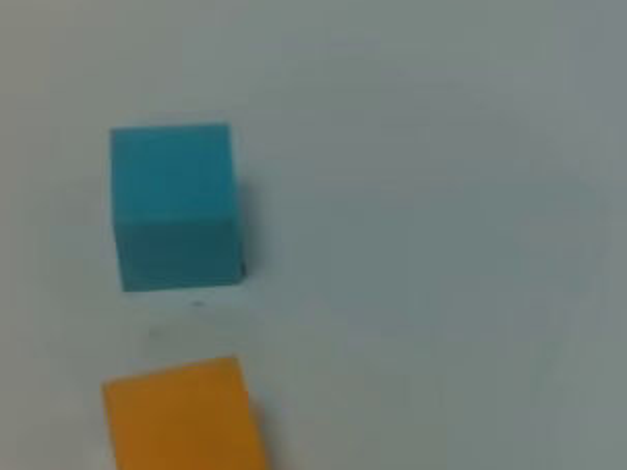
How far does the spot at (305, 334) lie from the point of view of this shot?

43.4 centimeters

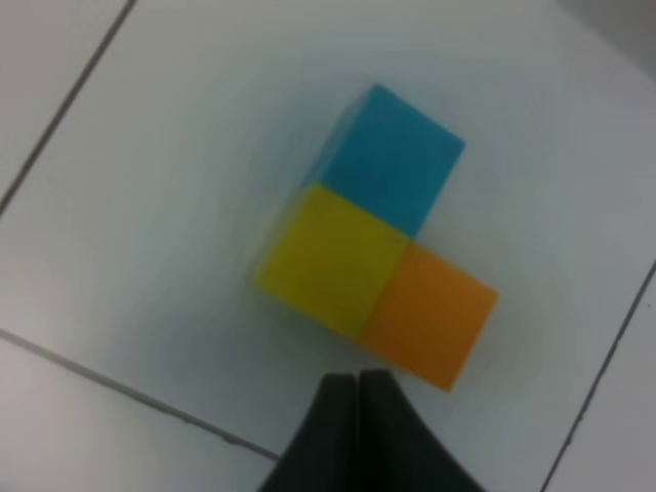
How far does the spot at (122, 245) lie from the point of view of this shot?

22.5 centimeters

